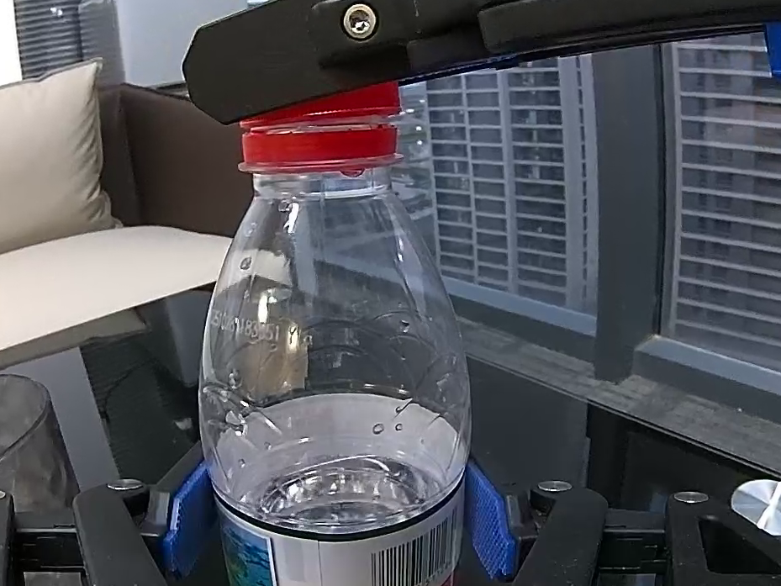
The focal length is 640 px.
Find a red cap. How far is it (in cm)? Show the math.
Location: (336, 132)
Edges: (242, 151), (390, 122)
Span in the image = √((390 − 242)² + (151 − 122)²) = 151 px
True span ≈ 3.0 cm
Distance from the camera = focal length × true span / span in the image = 640 × 3.0 / 151 = 12.7 cm
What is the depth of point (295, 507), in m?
0.125
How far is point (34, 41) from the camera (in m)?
1.661
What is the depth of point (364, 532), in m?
0.125
